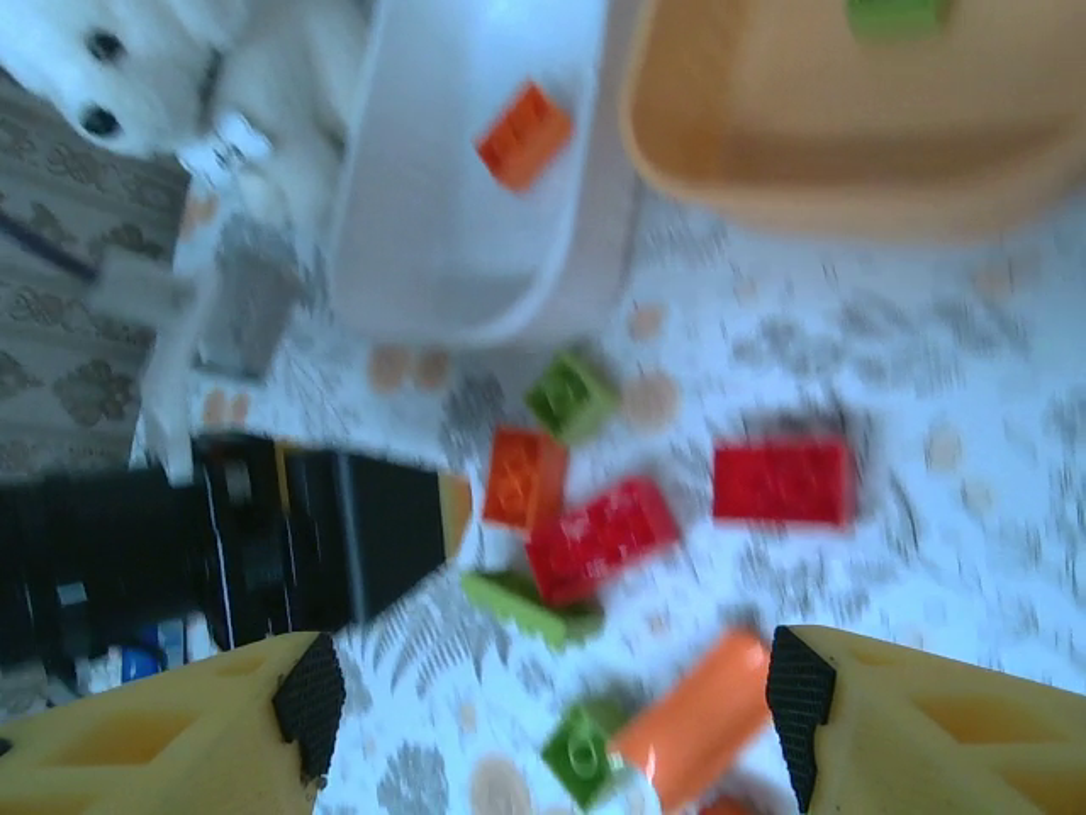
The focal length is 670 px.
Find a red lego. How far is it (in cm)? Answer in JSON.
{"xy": [579, 550], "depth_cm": 28.6}
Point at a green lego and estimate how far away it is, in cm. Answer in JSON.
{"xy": [570, 399], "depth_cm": 30.4}
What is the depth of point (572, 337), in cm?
31.8
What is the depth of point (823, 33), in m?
0.28
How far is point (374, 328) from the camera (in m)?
0.34
